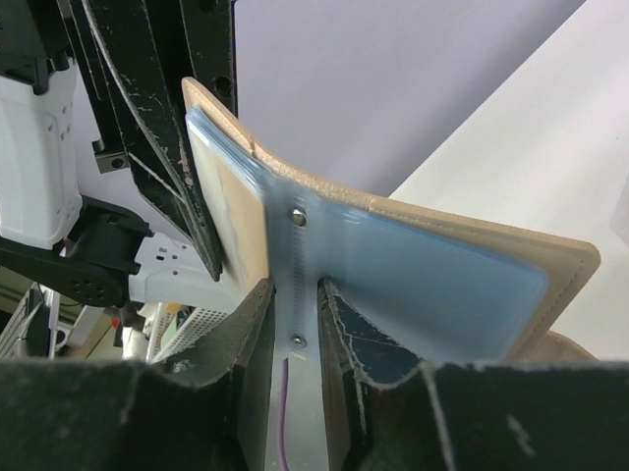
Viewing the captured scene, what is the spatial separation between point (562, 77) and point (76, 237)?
1.994ft

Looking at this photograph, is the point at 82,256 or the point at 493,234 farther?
the point at 82,256

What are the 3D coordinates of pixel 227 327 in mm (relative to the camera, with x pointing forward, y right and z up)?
(97, -20, -21)

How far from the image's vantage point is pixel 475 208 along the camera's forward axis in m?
0.562

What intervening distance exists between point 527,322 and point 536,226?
0.397m

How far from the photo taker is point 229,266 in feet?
0.632

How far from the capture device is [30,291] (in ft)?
2.085

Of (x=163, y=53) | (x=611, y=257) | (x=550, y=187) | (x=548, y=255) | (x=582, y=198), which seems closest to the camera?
(x=548, y=255)

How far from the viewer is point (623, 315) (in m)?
0.366

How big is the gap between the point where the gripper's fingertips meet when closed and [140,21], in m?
0.116

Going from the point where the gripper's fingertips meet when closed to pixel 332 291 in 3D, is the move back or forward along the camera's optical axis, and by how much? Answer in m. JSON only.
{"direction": "back", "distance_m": 0.024}

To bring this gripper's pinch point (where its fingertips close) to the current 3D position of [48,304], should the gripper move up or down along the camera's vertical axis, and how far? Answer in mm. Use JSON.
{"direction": "down", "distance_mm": 79}

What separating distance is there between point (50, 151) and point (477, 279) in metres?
0.322

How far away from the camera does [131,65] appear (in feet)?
0.540

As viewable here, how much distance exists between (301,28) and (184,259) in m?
0.379

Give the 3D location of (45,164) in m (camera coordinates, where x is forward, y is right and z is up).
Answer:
(0.318, -0.207, 0.055)

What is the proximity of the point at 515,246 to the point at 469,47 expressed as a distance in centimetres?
63.2

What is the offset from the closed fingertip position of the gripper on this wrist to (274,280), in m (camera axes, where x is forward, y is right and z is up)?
(0.001, -0.007, 0.001)

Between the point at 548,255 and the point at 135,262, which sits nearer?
the point at 548,255

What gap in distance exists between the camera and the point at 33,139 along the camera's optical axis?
29.8cm

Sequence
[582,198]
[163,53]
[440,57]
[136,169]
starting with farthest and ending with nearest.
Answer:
[440,57]
[582,198]
[136,169]
[163,53]

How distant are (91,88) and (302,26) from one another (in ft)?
1.557

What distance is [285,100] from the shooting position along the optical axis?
0.662m

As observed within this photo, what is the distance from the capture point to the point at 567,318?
0.400m

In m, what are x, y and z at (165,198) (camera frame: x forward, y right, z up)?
(0.216, -0.077, 0.019)

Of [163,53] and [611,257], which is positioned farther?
[611,257]

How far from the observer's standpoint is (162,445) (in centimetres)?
4.0
